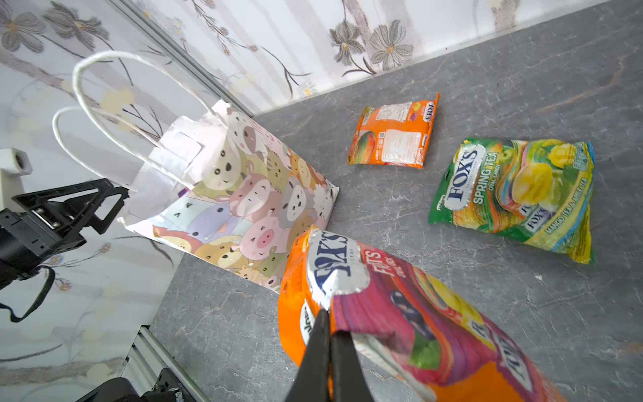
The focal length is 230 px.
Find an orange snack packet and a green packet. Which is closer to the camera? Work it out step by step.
Orange snack packet: at (391, 137), depth ≈ 40.9 cm
Green packet: at (514, 190), depth ≈ 26.5 cm
Depths: 26.5 < 40.9
Closer to the camera: green packet
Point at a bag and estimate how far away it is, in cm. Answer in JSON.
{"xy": [228, 196], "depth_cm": 23.9}
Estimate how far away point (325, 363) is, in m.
0.064
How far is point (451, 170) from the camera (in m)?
0.337
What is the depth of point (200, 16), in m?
0.604
